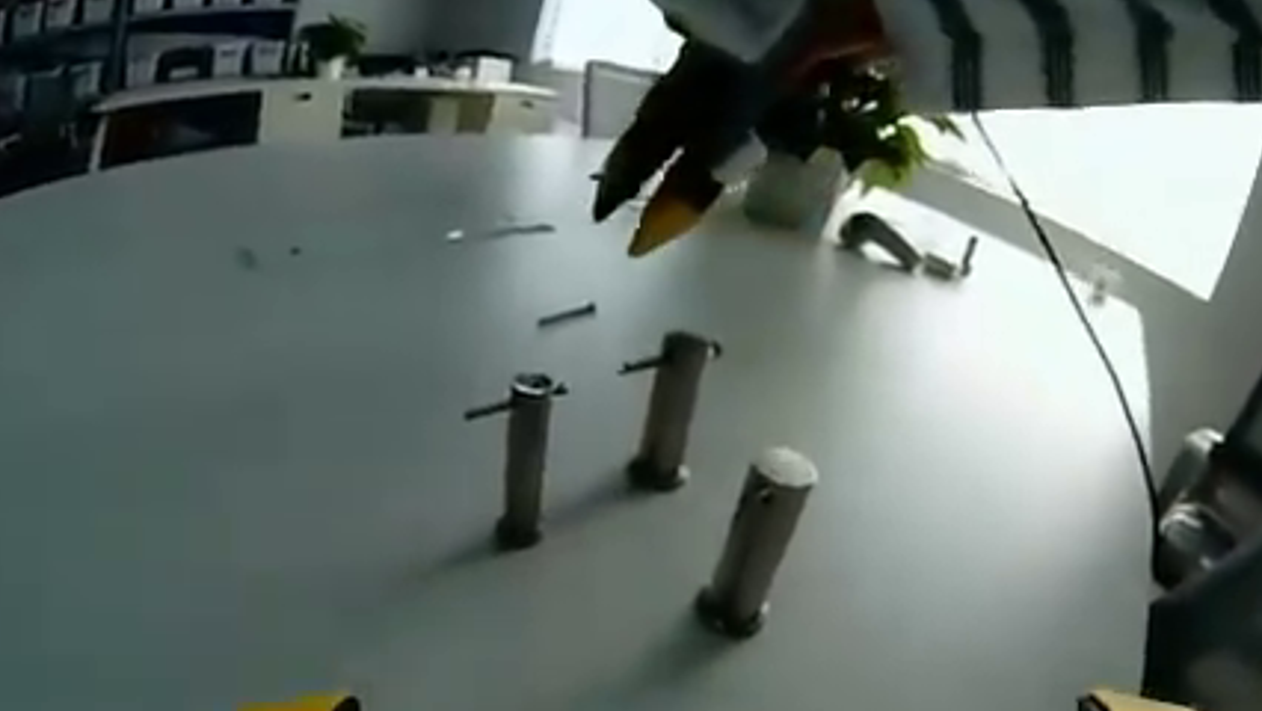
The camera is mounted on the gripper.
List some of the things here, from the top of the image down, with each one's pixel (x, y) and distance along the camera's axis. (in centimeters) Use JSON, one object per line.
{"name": "green potted plant", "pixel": [336, 42], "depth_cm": 222.7}
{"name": "gray mesh chair", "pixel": [611, 93], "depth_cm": 153.2}
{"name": "white cabinet", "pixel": [291, 111], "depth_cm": 199.9}
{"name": "white cabinet", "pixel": [511, 114], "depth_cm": 281.0}
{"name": "green potted plant", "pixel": [851, 122], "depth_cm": 73.3}
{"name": "metal cylindrical pin", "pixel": [528, 404], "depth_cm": 19.0}
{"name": "metal cylindrical pin", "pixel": [659, 463], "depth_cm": 26.5}
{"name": "metal cylindrical pin", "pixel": [774, 490], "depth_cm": 17.9}

